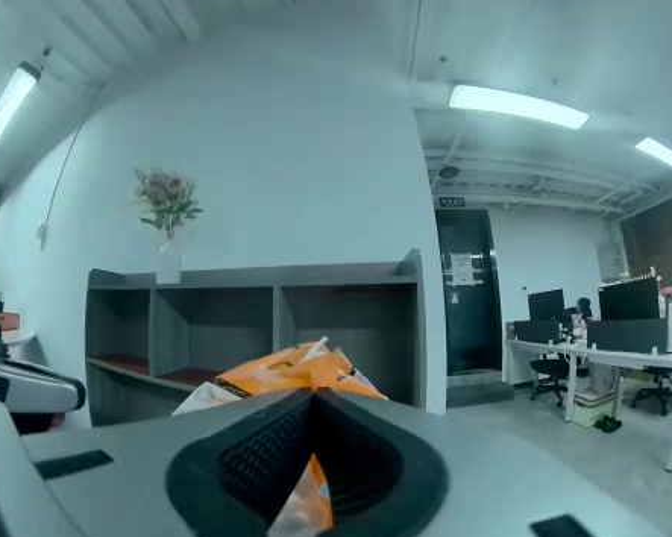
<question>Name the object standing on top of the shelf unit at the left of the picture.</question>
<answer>A white vase of flowers.</answer>
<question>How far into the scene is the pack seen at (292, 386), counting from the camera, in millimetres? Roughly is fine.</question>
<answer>111</answer>
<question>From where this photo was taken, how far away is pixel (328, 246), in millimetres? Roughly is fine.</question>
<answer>552</answer>
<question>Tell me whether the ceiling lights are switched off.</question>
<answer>No, the ceiling lights are on.</answer>
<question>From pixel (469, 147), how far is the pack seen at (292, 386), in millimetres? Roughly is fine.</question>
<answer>2829</answer>
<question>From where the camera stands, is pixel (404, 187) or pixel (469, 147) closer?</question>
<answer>pixel (404, 187)</answer>
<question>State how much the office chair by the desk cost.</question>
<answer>Can't tell from the photo.</answer>
